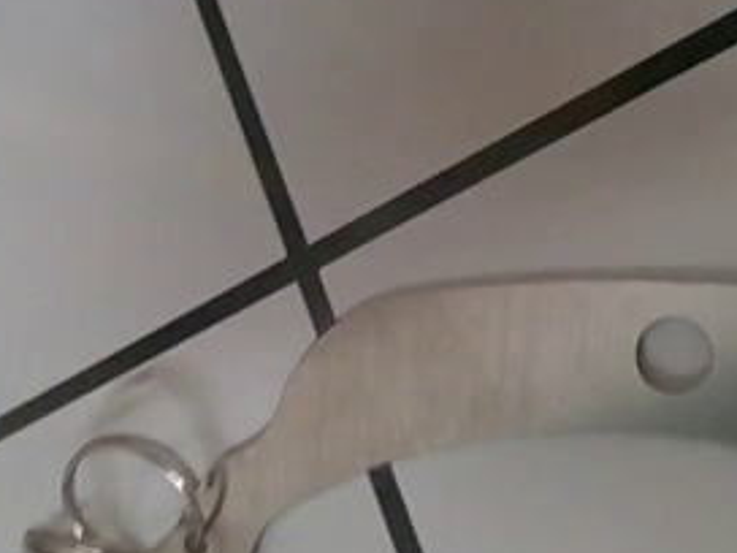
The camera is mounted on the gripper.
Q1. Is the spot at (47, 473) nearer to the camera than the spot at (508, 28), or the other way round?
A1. the spot at (508, 28)

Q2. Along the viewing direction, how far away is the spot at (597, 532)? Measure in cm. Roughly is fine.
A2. 13 cm

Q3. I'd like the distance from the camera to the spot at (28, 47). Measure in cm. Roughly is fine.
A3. 19 cm

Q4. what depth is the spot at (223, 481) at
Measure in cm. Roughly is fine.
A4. 16 cm

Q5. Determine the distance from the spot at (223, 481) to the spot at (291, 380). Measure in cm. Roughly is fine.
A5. 2 cm

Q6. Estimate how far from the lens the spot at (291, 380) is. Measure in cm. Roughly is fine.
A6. 16 cm

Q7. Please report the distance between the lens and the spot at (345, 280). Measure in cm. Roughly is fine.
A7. 15 cm

